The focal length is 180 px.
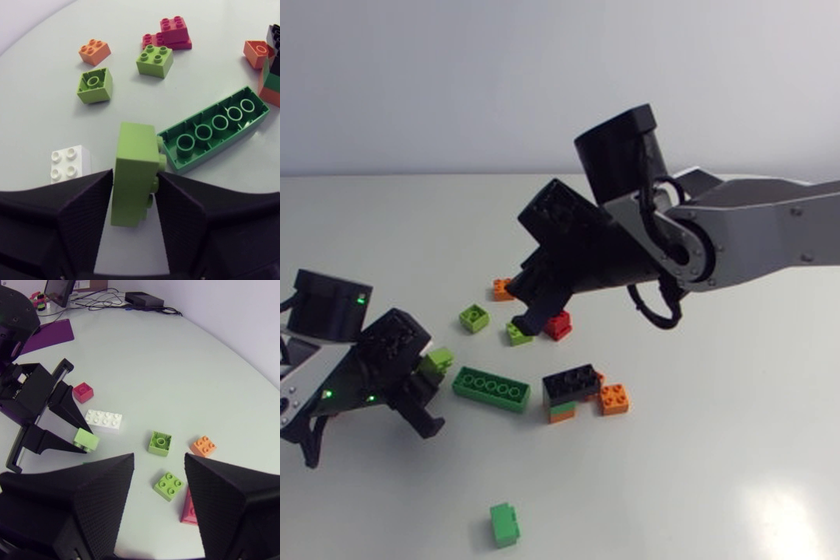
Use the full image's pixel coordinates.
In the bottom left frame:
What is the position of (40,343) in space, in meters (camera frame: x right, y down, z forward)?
(-0.354, -0.254, 0.500)

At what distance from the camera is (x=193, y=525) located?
0.212m

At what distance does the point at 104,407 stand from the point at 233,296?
61.5 centimetres

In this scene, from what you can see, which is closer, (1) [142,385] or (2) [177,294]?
(1) [142,385]

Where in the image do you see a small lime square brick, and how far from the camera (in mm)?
[169,484], 235 mm

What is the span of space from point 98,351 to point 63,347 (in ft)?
0.410

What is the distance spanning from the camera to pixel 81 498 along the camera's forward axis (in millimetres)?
58

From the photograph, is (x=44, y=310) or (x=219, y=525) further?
(x=44, y=310)

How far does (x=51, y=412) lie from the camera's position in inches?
12.67

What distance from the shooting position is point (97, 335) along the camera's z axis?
54.1cm

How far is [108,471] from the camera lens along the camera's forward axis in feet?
0.281

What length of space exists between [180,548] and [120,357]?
0.448 meters

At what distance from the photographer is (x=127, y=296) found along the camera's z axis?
0.840 m

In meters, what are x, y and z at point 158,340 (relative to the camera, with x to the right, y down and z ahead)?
(0.059, -0.266, 0.547)

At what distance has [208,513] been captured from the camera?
90 mm

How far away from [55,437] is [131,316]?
2.260ft

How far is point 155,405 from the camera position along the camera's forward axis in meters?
0.354

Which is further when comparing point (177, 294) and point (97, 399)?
point (177, 294)
